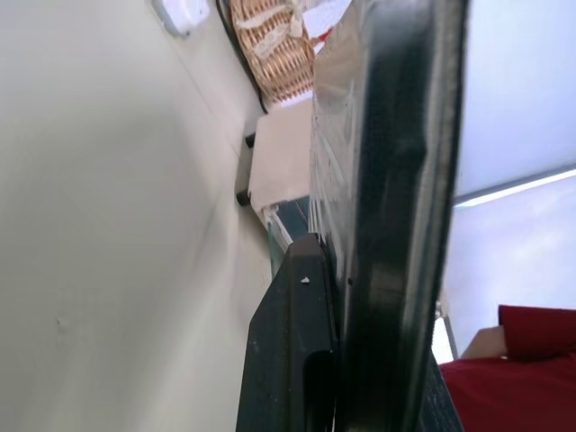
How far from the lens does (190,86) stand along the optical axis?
0.350 m

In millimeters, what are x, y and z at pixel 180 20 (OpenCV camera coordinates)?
(-105, -193, 342)

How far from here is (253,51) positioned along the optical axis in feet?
1.792

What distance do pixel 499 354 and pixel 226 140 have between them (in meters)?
0.854

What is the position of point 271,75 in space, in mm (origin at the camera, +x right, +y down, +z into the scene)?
(-28, -234, 581)

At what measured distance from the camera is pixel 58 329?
0.145m

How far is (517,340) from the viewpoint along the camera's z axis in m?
0.832

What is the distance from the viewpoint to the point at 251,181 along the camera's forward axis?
1.291 ft

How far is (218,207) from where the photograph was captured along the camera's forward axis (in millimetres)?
330

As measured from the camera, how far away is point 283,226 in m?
0.401

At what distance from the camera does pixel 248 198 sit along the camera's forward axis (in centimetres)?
38.8

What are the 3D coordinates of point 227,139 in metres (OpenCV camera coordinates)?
(-0.071, -0.089, 0.409)

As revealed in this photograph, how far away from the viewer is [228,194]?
36.4 cm
